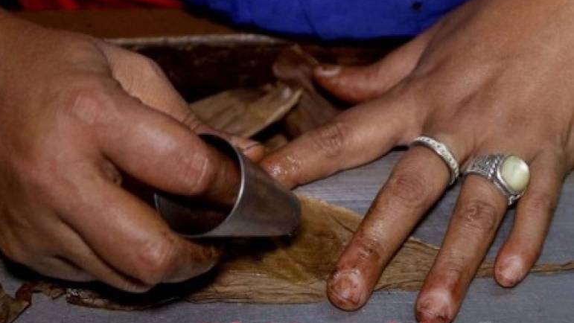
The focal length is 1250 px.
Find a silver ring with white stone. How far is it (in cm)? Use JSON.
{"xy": [502, 173], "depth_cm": 47.4}
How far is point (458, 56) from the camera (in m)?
0.509
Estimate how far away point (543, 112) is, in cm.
49.2
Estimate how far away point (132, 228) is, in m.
0.396
